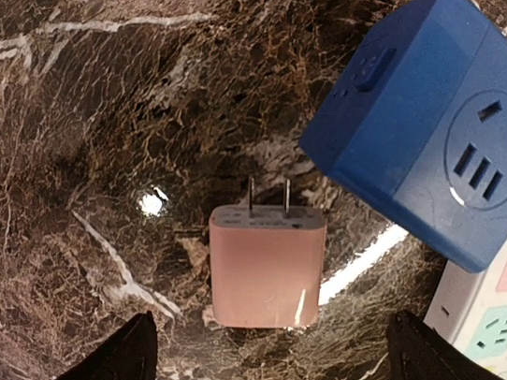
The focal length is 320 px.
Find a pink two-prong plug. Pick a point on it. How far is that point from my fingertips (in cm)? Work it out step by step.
Where the fingertips would meet: pixel (276, 333), depth ≈ 9.2 cm
Pink two-prong plug: pixel (267, 264), depth ≈ 10.7 cm
Forward = object depth − fingertip depth = 10.7 − 9.2 = 1.5 cm
Right of the fingertips ≈ -0.3 cm
Down from the fingertips ≈ -1.9 cm
Total distance = √(forward² + right² + down²) = √(1.5² + (-0.3)² + (-1.9)²) = 2.4 cm
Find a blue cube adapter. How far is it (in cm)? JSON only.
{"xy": [437, 124], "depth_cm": 6.7}
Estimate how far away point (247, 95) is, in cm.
12.3
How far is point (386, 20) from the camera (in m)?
0.098
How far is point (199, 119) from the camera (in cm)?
12.4
